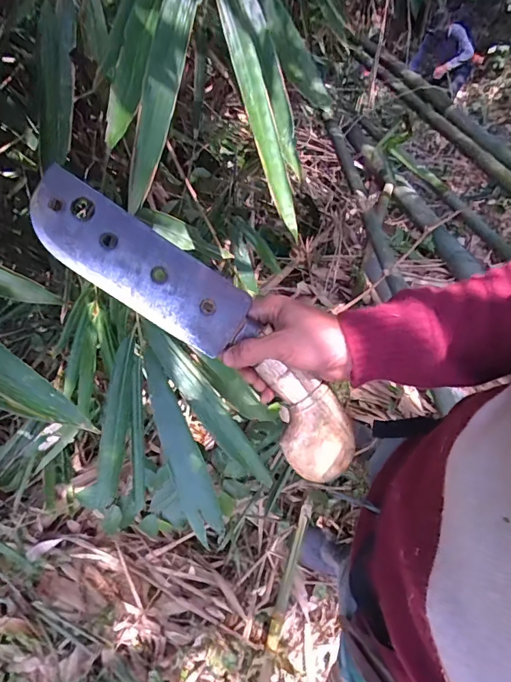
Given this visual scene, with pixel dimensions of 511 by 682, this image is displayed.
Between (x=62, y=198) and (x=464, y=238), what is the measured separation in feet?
6.087

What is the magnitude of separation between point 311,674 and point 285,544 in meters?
0.284

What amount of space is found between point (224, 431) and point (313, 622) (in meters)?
0.631

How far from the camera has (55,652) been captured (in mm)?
1069

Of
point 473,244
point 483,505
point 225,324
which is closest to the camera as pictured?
point 483,505

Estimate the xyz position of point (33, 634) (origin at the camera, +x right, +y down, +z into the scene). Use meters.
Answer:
(-0.536, 0.708, 1.101)

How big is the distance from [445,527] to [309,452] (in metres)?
0.153

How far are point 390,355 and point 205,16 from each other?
0.730 m

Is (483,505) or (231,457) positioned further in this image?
(231,457)

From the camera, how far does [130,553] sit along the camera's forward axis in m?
1.180

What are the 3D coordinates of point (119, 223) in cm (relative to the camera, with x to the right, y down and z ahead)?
(-12.0, -10.4, 40.5)

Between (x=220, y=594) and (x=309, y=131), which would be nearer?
(x=220, y=594)

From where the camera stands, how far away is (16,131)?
107.8cm

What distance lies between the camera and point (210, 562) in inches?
47.67

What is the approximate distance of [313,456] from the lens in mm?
436

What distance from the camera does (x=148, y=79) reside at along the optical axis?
20.90 inches

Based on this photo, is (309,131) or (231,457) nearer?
(231,457)

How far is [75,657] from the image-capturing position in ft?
3.396

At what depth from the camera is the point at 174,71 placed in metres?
0.526

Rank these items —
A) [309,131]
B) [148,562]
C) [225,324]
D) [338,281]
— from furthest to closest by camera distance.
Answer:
[309,131]
[338,281]
[148,562]
[225,324]

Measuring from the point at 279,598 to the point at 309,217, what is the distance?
1407 millimetres

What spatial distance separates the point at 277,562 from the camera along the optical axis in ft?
3.728

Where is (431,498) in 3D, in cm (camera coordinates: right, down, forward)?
(12.8, 11.4, 33.2)
